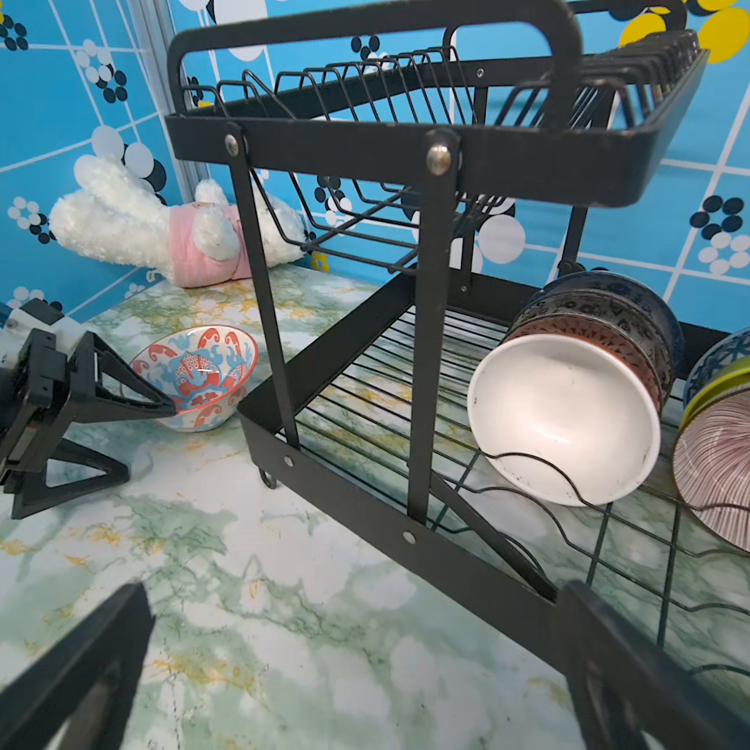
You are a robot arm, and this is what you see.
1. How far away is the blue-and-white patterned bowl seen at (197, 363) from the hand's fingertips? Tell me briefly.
37.6 centimetres, roughly.
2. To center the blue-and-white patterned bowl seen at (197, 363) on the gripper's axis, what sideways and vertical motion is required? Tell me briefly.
Move the gripper 15.1 centimetres left and 10.3 centimetres down.
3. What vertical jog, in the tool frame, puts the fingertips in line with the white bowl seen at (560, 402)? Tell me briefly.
Move 7.1 centimetres down.
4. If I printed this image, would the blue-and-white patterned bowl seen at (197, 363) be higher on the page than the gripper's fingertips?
Yes.
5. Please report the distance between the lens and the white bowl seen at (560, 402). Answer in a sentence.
The camera is 30.9 centimetres from the white bowl seen at (560, 402).
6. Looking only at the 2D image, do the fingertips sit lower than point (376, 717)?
No.
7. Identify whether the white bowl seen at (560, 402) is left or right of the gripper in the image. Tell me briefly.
Right for the white bowl seen at (560, 402).
